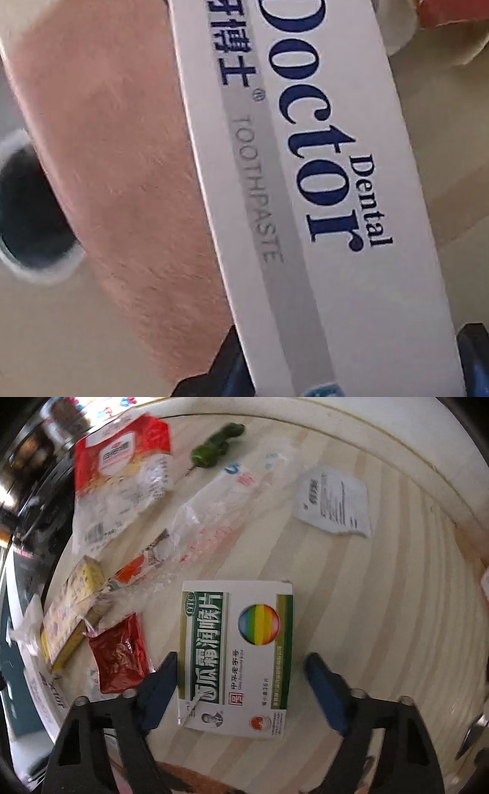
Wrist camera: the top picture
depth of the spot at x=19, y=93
167 mm
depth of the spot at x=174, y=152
148 mm
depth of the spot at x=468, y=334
96 mm
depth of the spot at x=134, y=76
153 mm
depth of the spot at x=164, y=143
150 mm
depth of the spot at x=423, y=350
95 mm
